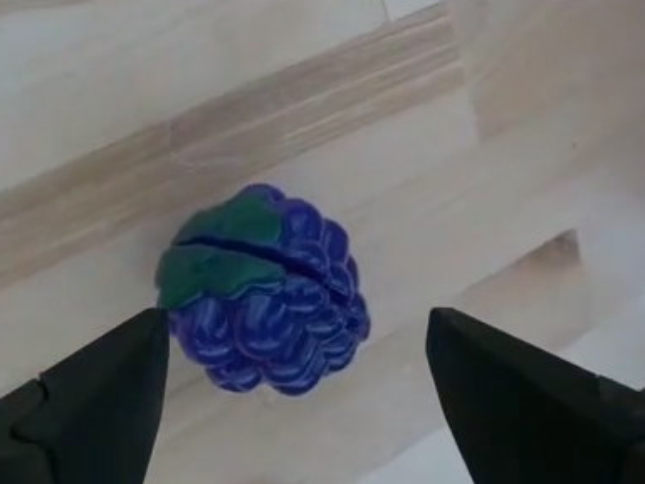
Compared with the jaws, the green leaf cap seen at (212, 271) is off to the left.
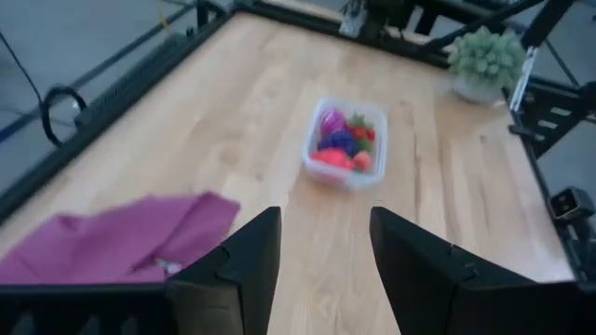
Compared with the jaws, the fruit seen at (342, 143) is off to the right.
